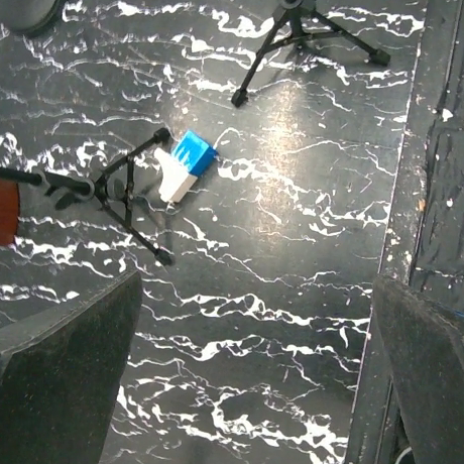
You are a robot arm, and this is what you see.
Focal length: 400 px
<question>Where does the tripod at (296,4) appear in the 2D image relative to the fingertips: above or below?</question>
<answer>Above.</answer>
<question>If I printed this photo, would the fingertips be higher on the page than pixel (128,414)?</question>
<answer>Yes.</answer>
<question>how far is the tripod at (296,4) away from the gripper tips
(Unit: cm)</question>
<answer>32.2 cm.</answer>
